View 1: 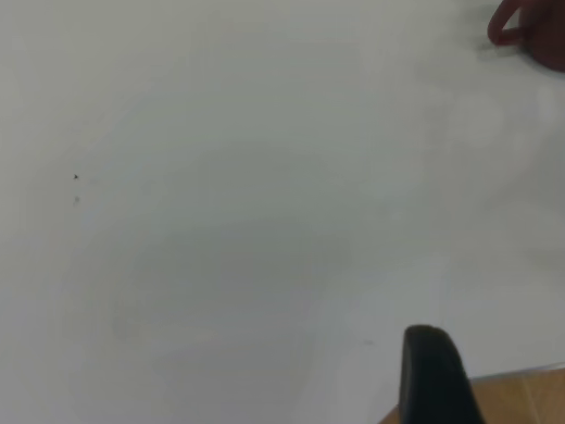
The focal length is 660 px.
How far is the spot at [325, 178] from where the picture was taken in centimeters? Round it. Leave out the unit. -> 53
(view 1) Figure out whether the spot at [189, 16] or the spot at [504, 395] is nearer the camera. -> spot at [189, 16]
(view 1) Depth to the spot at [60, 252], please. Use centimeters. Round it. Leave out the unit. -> 50
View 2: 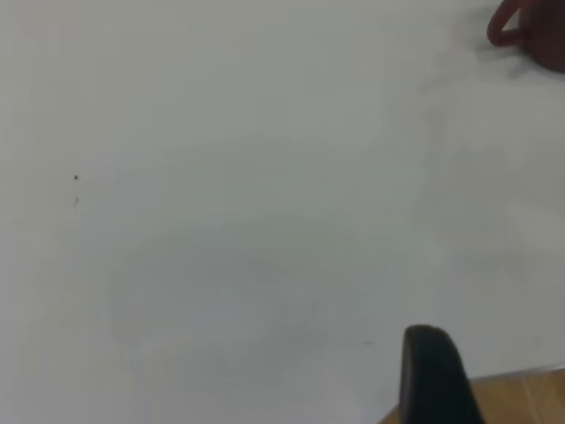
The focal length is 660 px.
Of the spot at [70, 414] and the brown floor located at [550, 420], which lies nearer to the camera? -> spot at [70, 414]
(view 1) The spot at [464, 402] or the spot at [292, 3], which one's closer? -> spot at [464, 402]
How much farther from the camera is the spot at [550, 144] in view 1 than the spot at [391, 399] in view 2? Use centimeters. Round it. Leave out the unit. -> 8
